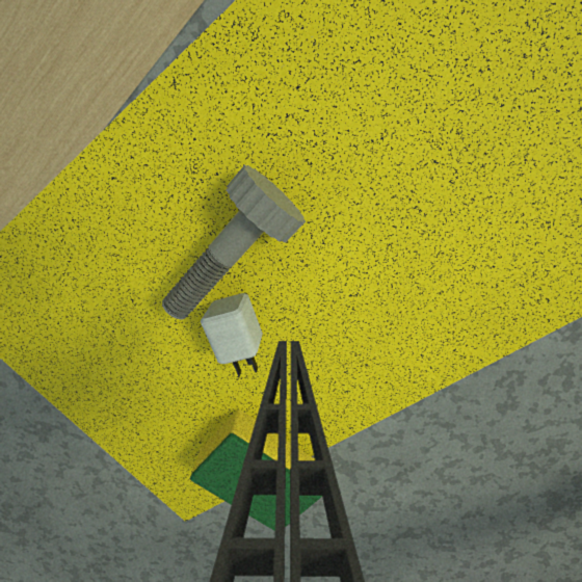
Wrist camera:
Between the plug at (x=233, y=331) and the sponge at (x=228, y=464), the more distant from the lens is the sponge.
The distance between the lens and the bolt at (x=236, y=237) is 22.2cm.
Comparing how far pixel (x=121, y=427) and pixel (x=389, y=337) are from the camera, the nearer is pixel (x=389, y=337).
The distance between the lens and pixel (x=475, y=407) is 29.8cm.
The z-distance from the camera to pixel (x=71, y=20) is 95.8cm.
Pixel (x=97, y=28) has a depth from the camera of 96.1cm.
